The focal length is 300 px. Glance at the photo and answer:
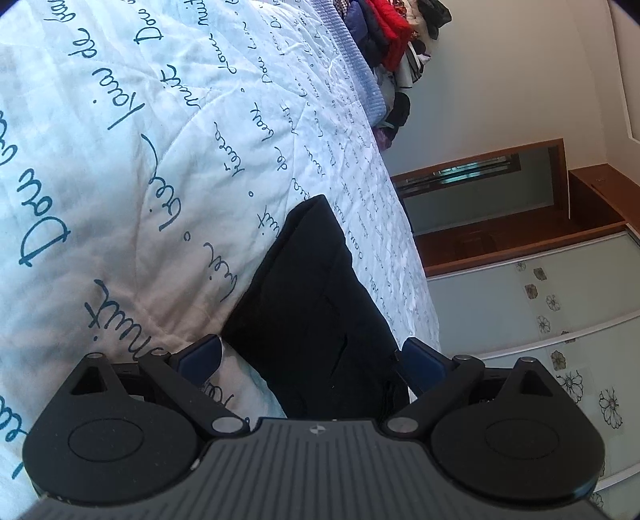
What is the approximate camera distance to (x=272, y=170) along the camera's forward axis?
0.24 meters

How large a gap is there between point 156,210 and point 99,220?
0.117 feet

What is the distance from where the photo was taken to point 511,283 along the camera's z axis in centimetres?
154.6

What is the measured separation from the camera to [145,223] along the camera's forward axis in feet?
0.41

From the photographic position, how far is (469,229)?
287.3cm

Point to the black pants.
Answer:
[315, 303]

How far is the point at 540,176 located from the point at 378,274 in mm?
3296

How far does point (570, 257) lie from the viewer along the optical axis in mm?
1408

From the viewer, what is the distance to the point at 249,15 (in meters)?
0.24

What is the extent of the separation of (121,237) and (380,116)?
118.6cm

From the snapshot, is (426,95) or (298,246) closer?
(298,246)

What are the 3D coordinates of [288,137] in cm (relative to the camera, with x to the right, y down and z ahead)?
(-2.8, -13.1, 28.1)

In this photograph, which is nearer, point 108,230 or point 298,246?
point 108,230

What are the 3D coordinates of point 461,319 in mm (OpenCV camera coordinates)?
(822, 291, 1531)

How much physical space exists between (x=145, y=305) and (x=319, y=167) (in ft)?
0.86

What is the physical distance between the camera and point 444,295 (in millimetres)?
1766

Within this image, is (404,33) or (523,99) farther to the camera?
(523,99)

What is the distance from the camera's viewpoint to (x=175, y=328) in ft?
0.45
